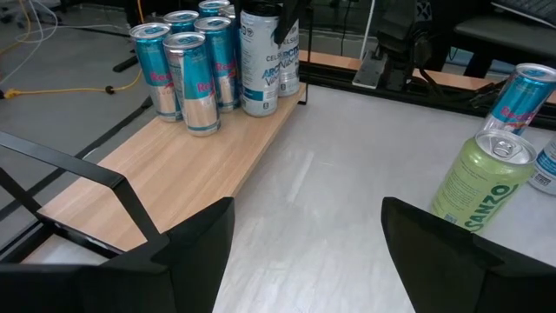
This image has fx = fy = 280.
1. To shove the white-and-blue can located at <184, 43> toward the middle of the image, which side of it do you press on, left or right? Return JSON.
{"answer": "left"}
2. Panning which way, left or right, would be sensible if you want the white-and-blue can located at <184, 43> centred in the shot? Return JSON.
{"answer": "left"}
